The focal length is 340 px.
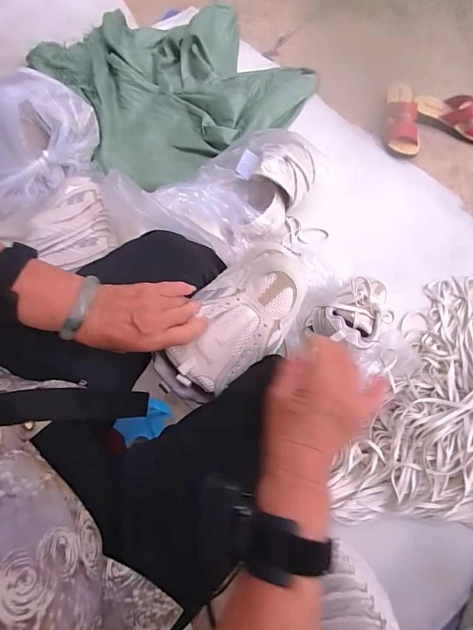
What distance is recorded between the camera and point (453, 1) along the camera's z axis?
98.6 centimetres

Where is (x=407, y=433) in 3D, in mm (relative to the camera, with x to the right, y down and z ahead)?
(332, 226, 645)

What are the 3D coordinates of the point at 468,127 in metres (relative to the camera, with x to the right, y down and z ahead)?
(0.600, -0.485, 0.823)

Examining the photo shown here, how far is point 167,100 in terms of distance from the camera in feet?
3.115

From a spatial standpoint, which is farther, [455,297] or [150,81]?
[150,81]

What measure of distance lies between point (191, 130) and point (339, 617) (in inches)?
40.42

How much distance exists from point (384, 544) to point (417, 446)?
0.791ft

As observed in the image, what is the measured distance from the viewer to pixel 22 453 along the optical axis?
0.737ft

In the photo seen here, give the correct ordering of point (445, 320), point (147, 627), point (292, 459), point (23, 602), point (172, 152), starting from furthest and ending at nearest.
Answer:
point (172, 152)
point (445, 320)
point (147, 627)
point (292, 459)
point (23, 602)

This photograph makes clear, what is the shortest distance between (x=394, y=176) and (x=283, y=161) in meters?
0.314

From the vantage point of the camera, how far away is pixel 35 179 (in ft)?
2.631

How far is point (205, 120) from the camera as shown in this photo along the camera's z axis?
2.920 feet

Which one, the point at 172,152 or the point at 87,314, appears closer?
the point at 87,314

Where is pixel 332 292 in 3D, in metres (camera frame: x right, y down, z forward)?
(0.220, -0.053, 0.755)

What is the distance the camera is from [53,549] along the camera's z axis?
206 mm

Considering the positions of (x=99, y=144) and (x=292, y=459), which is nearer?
(x=292, y=459)

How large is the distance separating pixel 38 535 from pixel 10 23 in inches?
61.73

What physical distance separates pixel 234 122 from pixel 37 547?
3.029 ft

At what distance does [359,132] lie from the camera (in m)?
0.856

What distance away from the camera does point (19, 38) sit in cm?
114.7

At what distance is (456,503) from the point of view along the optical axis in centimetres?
62.9

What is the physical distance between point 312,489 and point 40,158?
2.819 feet

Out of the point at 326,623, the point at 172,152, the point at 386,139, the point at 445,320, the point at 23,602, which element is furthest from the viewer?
the point at 172,152
